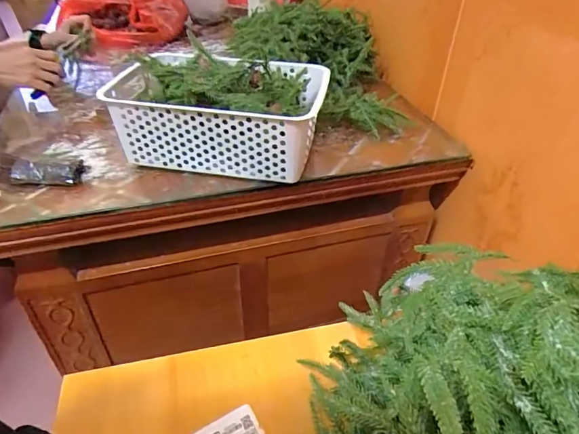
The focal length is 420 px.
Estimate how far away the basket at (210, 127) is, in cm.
67.3
